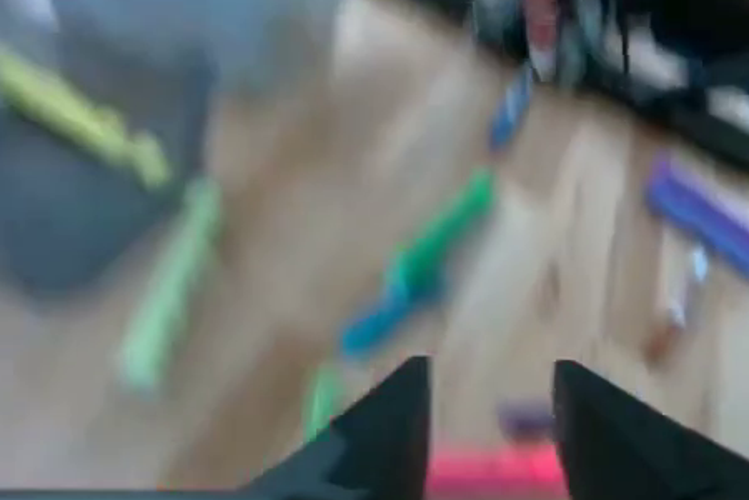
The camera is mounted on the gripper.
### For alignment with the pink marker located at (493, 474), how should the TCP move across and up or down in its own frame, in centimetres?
right by 0.9 cm, down by 11.6 cm

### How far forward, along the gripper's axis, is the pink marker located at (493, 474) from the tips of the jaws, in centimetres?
12.0 cm

